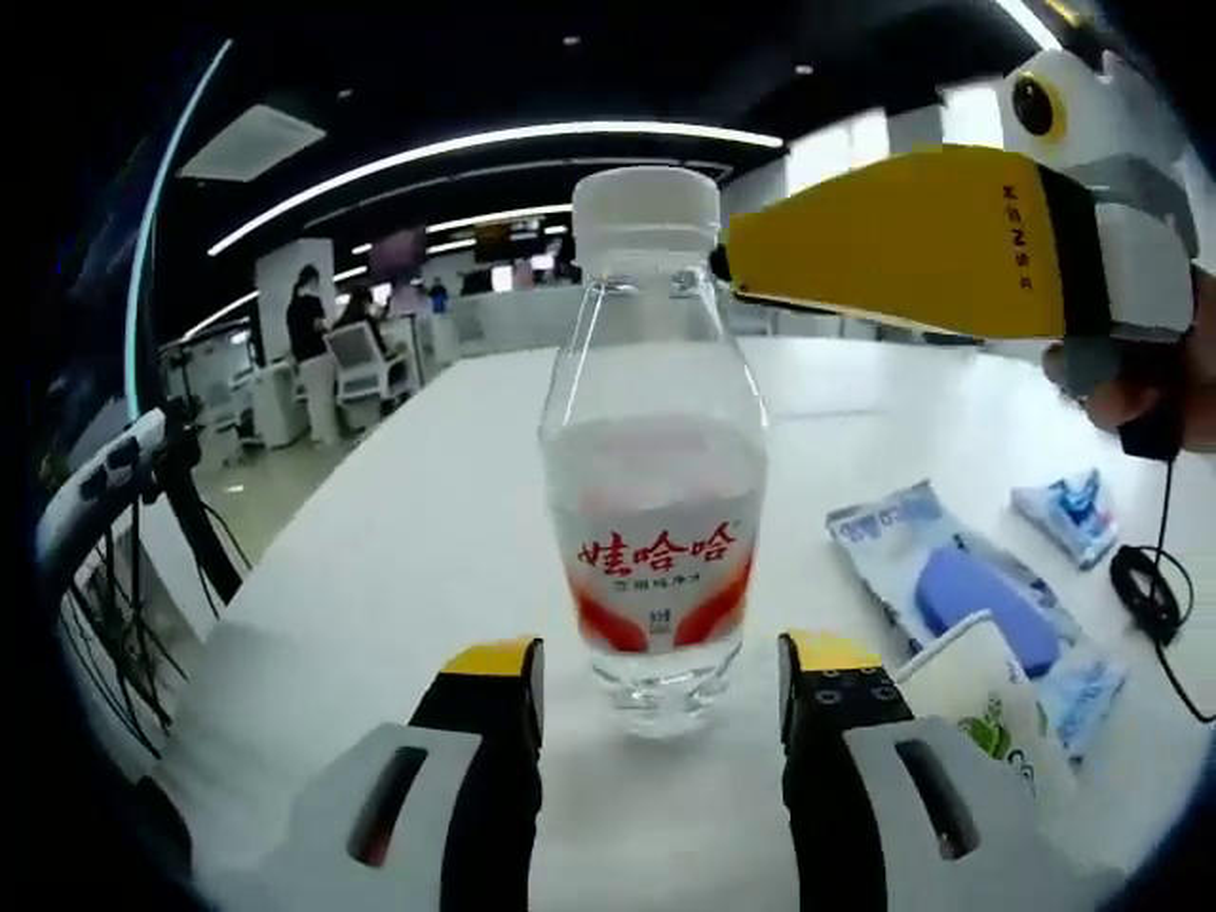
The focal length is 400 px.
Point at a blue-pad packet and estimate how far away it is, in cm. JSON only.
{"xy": [897, 536], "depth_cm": 21.5}
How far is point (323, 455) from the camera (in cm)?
236.8
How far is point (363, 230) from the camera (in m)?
3.299
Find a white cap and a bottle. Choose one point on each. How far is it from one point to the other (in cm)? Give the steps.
White cap: pixel (631, 209), depth ≈ 6.4 cm
Bottle: pixel (652, 426), depth ≈ 7.4 cm
Difference in the image plane ≈ 4.1 cm
Depth difference = 7.4 - 6.4 = 1.0 cm
Straight-line distance = √(difference in the image plane² + depth difference²) = √(4.1² + 1.0²) = 4.2 cm
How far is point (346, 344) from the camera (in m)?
2.056
